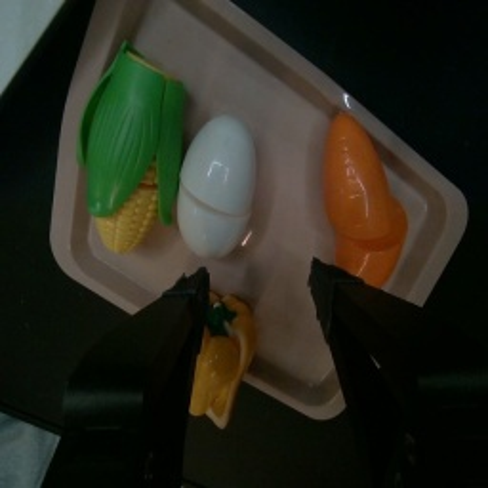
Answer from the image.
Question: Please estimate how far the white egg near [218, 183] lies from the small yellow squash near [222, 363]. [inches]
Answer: That's roughly 2.8 in.

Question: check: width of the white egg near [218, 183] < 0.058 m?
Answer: yes

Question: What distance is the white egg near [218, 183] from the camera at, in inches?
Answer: The white egg near [218, 183] sits about 5.7 in away.

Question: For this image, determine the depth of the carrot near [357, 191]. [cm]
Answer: It's about 15.4 cm away.

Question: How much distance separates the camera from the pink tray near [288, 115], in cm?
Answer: Close to 16.6 cm.

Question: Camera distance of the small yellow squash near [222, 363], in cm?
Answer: It's 16.1 cm away.

